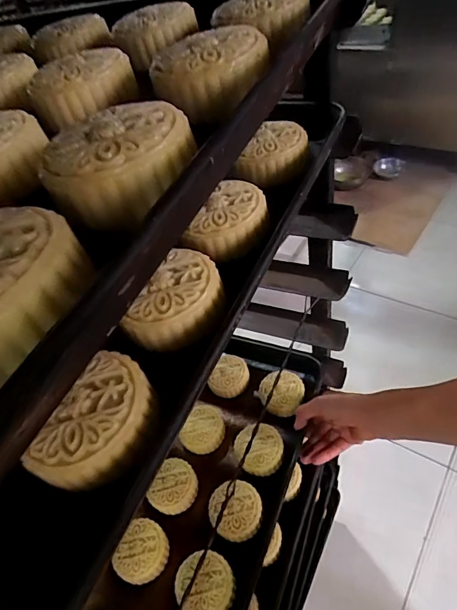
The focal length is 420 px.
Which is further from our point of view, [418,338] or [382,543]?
[418,338]

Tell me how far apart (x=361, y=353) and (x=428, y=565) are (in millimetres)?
692

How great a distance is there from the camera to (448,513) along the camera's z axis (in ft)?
3.84

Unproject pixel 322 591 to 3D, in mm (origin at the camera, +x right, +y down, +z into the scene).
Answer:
(245, 745, 1081)

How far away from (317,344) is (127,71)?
0.43m

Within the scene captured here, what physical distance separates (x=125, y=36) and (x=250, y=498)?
49.9 cm

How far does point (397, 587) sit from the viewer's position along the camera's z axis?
3.576ft

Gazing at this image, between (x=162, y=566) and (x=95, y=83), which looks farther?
(x=162, y=566)

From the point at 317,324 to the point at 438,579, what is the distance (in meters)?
0.95

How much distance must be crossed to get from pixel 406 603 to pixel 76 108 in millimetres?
1322

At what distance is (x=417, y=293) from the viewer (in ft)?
6.98

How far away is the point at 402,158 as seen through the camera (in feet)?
7.86

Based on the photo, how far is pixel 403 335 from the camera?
1592mm

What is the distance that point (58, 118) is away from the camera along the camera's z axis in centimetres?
25.3

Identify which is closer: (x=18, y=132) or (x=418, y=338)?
(x=18, y=132)

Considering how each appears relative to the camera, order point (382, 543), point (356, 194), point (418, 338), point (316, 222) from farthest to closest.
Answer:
point (356, 194), point (418, 338), point (382, 543), point (316, 222)

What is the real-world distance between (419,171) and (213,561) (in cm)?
245.0

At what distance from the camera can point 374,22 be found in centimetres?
223.2

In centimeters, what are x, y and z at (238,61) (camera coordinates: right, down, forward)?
(0.5, -12.4, 21.2)

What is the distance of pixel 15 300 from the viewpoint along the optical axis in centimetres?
11.5

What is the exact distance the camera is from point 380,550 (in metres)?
1.14

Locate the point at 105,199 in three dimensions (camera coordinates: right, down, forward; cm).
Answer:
(-4.8, -4.1, 16.1)

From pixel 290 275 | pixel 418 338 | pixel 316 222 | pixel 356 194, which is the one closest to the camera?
pixel 316 222
